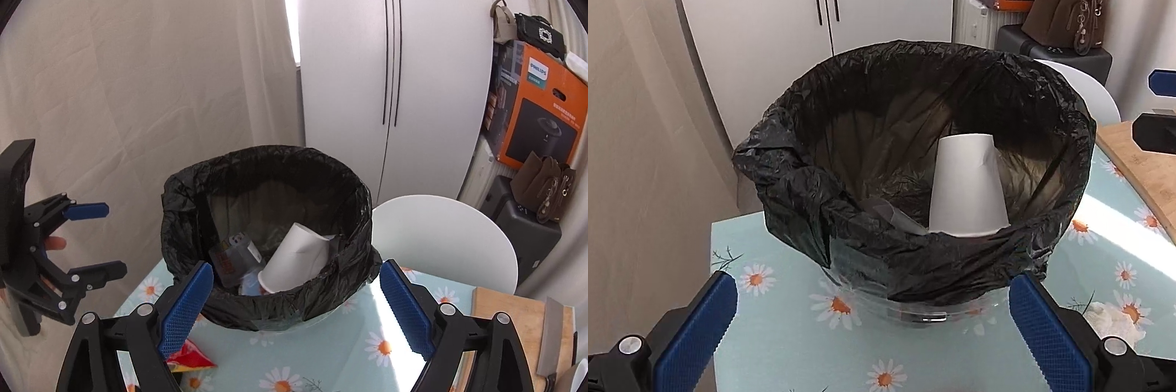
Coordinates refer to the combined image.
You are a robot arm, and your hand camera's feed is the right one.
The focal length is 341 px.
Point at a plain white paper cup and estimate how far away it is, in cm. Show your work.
Location: (966, 190)
Edges: (932, 185), (1001, 185)
Apparent span = 1001 - 932 = 69 px
Actual span ≈ 6.4 cm
Depth = focal length · actual span / apparent span = 341 · 6.4 / 69 = 31.6 cm
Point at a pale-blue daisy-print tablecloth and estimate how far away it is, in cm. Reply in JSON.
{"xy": [784, 371], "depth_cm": 28.0}
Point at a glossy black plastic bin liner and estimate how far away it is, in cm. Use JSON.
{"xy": [916, 261], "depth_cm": 16.7}
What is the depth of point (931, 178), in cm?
40.8
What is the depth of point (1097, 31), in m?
0.885
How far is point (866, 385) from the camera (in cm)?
27.0
